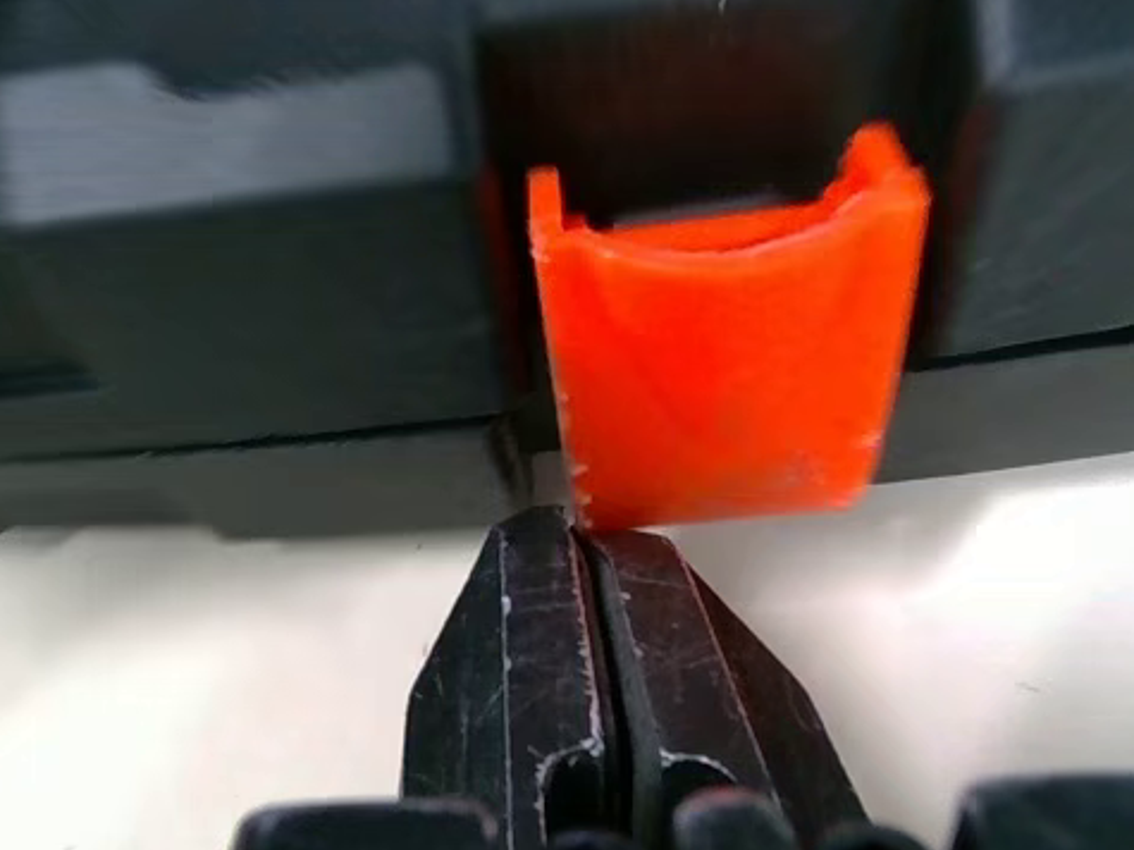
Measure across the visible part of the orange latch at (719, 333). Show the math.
Real span ≈ 2.9 cm
Opposite edges: (551, 356), (911, 309)
Span in pixels = √((911 − 551)² + (356 − 309)²) = 363 px
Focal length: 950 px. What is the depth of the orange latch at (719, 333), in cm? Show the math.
Distance from the camera = focal length × real span ÷ span in pixels = 950 × 2.9 ÷ 363 = 7.6 cm
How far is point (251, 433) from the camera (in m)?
0.092
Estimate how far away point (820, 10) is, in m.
0.069
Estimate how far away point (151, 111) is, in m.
0.071
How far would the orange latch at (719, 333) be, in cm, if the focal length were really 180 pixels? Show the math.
Distance from the camera = focal length × real span ÷ span in pixels = 180 × 2.9 ÷ 363 = 1.4 cm
